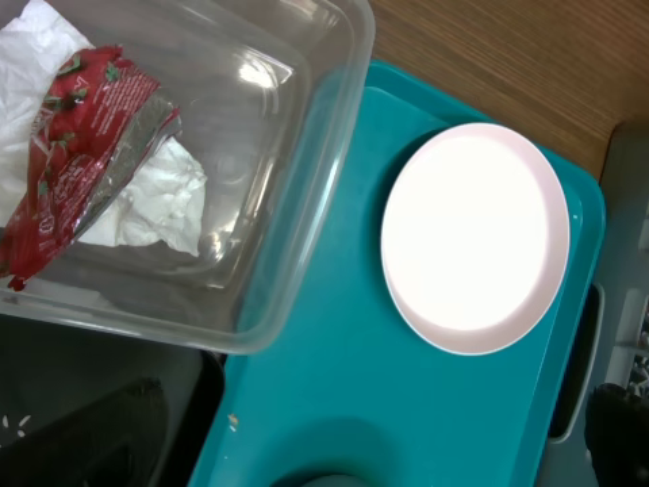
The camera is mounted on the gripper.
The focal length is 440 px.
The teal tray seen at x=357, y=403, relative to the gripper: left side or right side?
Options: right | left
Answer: left
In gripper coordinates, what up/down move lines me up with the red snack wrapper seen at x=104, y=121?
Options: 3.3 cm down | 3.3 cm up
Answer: 3.3 cm up
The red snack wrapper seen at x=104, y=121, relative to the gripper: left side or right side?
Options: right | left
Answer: left
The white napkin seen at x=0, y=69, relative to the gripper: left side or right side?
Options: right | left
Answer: left
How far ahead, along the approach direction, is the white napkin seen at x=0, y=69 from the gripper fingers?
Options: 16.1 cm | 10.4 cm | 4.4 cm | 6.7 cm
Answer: 16.1 cm
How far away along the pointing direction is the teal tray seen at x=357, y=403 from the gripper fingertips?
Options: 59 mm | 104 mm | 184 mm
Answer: 184 mm
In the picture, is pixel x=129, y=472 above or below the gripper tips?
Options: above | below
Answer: below
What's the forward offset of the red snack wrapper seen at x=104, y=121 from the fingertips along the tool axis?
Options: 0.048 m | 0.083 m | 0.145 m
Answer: 0.145 m
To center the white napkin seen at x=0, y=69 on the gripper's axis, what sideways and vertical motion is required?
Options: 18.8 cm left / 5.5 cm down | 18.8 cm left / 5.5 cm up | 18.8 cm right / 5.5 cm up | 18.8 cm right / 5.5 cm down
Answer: 18.8 cm left / 5.5 cm up
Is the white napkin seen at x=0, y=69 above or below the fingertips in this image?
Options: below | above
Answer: above
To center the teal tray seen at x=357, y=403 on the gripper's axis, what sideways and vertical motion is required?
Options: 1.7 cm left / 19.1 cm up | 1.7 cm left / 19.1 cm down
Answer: 1.7 cm left / 19.1 cm down
